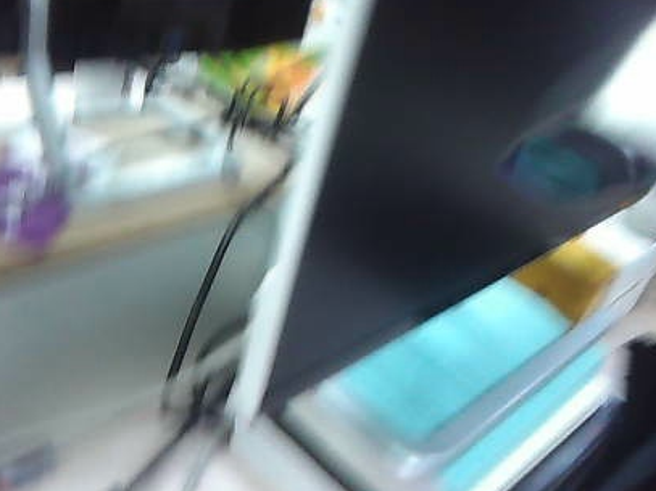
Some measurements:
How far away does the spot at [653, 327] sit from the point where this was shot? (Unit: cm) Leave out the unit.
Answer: 89.5
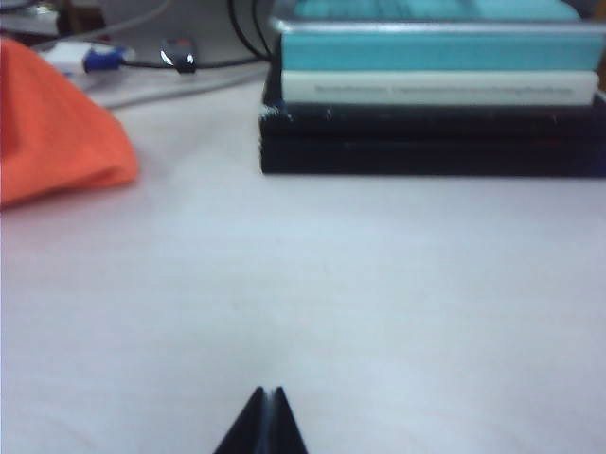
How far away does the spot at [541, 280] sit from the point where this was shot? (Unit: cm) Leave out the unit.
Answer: 26.8
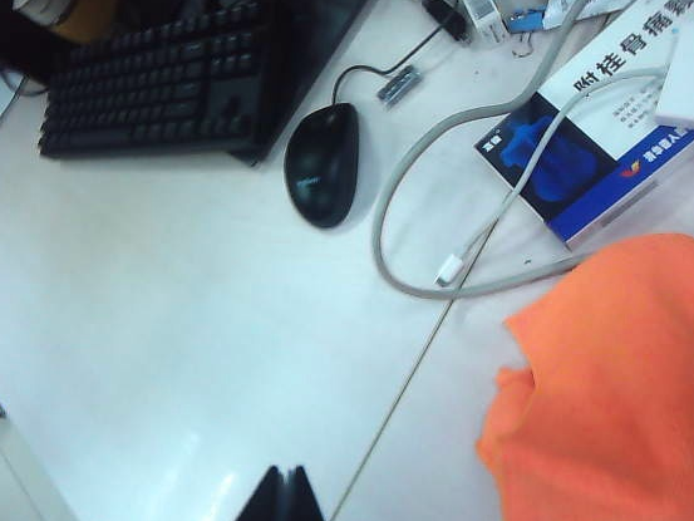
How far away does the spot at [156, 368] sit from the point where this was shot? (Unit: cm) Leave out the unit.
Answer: 53.4
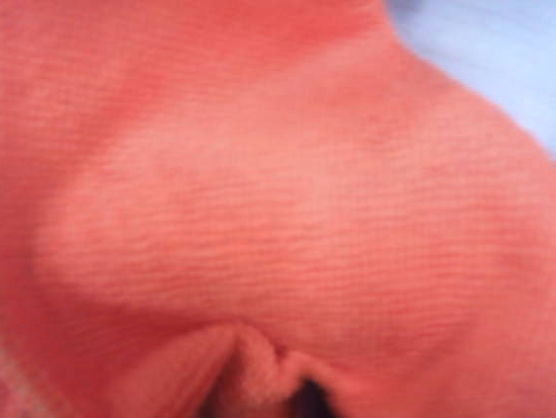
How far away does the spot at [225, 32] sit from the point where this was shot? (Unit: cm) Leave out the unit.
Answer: 11.2
